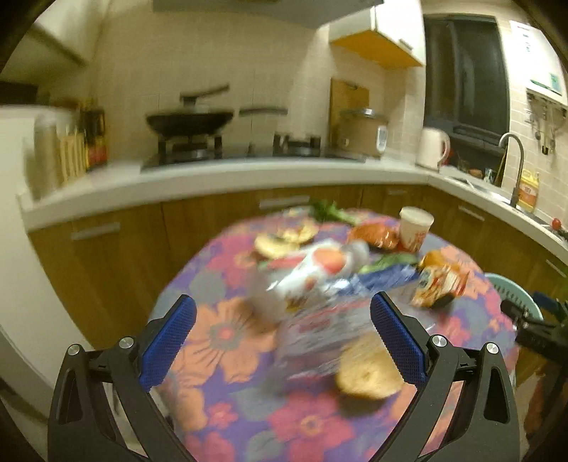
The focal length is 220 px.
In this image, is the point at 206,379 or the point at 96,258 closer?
the point at 206,379

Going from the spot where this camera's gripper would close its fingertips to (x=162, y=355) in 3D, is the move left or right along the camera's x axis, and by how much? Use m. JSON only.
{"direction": "left", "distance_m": 0.049}

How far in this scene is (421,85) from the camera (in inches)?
42.10

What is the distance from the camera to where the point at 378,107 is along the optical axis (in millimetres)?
1235

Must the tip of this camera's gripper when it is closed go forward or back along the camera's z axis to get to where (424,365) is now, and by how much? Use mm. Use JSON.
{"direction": "back", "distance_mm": 74}

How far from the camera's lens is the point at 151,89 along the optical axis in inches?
25.97

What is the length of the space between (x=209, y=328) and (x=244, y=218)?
1.093ft

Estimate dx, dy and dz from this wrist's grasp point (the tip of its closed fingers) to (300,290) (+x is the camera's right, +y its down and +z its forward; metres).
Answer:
(0.018, 0.024, 0.097)

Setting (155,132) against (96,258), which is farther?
(155,132)

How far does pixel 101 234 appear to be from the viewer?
14.29 inches

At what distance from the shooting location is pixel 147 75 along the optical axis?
61.4 cm

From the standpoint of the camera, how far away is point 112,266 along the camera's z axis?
405 mm

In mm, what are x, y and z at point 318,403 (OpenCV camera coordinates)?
(32, 154, 155)

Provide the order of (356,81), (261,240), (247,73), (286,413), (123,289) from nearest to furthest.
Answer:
(286,413) < (261,240) < (123,289) < (247,73) < (356,81)

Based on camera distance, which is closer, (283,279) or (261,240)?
(283,279)

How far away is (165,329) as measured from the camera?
0.08m

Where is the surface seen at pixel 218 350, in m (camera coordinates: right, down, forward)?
(-0.070, 0.122, 0.203)

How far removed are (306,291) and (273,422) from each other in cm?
14.2

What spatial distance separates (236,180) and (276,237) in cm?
16.7

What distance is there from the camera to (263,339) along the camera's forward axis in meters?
0.22

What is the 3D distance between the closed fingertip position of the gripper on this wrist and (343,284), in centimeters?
11.5

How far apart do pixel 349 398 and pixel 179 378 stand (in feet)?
0.55

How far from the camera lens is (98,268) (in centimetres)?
38.6

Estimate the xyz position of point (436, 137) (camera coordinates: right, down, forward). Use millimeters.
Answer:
(825, -530, 877)

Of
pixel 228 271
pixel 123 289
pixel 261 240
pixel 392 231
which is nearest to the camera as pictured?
pixel 228 271

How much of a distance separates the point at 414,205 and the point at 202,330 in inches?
39.45

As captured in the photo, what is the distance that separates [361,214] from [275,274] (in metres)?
0.39
